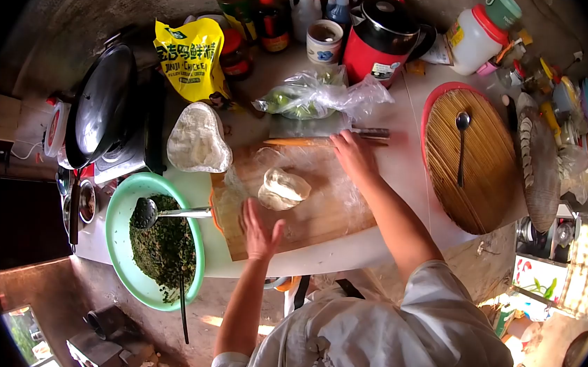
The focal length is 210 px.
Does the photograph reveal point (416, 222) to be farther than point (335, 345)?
Yes

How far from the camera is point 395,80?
53.6cm

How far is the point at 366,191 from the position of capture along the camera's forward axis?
1.326ft

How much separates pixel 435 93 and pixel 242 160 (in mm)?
516

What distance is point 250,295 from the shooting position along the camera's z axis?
0.370m

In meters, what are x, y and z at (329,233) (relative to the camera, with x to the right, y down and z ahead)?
(0.087, 0.123, 0.508)

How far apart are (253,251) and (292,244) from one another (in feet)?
0.327

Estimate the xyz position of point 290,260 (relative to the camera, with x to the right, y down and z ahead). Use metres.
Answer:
(-0.010, 0.206, 0.545)

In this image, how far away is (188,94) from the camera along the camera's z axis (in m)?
0.483

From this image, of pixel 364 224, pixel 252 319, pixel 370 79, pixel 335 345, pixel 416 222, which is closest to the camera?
pixel 335 345

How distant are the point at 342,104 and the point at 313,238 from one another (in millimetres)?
319

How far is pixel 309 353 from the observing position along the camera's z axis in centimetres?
21.2

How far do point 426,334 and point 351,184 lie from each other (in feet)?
1.289

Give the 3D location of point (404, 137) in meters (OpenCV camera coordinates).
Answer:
(0.307, -0.129, 0.528)

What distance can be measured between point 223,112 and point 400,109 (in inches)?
19.74

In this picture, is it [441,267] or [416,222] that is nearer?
[441,267]

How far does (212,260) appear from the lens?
1.903ft

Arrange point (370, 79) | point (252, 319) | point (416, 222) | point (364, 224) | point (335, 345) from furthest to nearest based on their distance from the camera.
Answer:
point (364, 224), point (370, 79), point (252, 319), point (416, 222), point (335, 345)

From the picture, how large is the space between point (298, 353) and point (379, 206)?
0.282m

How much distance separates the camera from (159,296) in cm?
46.3

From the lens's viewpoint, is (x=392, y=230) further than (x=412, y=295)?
Yes

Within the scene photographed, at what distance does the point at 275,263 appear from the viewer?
1.834 ft

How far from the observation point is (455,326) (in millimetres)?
130
